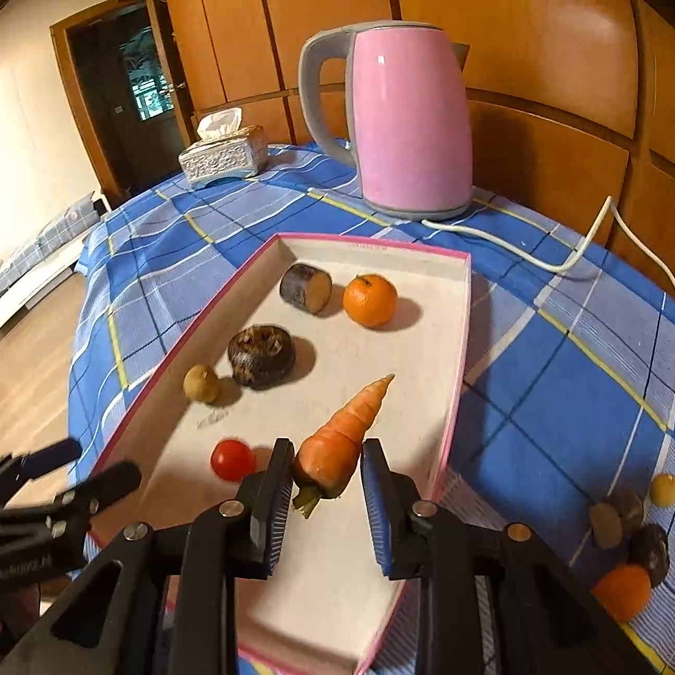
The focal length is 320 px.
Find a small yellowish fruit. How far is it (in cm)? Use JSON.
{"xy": [202, 383], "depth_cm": 19.7}
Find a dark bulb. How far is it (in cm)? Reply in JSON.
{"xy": [262, 356], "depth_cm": 20.3}
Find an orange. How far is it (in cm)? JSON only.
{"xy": [370, 300], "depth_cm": 21.3}
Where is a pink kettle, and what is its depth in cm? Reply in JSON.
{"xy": [412, 130], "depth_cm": 25.6}
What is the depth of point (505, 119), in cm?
29.4
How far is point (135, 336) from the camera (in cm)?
27.8
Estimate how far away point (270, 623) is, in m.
0.120
